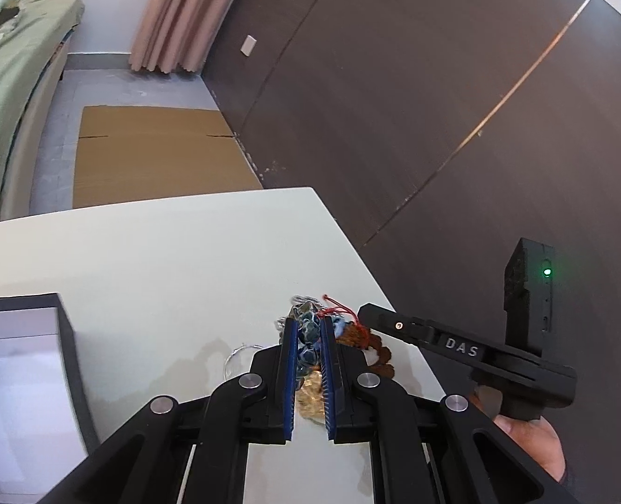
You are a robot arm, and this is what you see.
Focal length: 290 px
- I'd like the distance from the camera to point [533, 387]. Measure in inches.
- 4.5 inches
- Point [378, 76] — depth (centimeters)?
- 66.3 centimeters
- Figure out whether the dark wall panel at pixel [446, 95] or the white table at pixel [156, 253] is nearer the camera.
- the white table
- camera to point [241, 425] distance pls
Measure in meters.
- 0.061 meters
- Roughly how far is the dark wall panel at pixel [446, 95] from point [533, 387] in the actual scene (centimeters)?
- 65.3 centimeters
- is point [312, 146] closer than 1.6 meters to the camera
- yes
